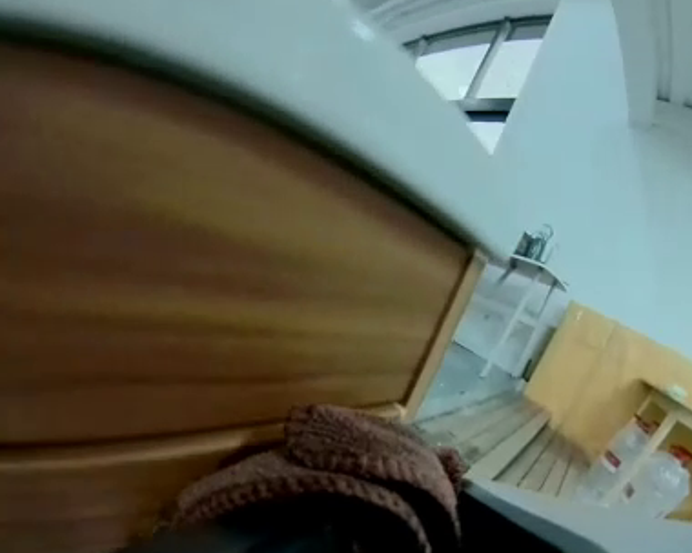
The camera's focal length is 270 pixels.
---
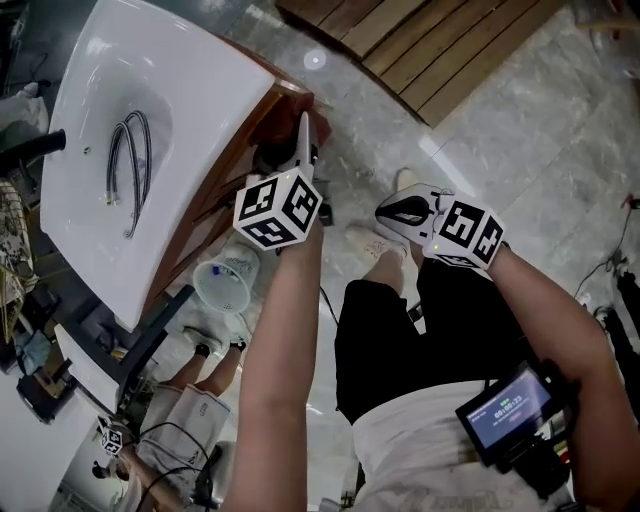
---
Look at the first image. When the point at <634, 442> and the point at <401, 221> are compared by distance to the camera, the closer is the point at <401, 221>.
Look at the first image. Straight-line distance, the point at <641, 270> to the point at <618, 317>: 38.0 centimeters.
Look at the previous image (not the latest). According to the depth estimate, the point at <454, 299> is 10.8 centimeters from the camera.
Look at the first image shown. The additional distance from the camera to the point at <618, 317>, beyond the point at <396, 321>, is 118.2 centimeters.
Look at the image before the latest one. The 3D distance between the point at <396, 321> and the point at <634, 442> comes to 185.0 centimeters.
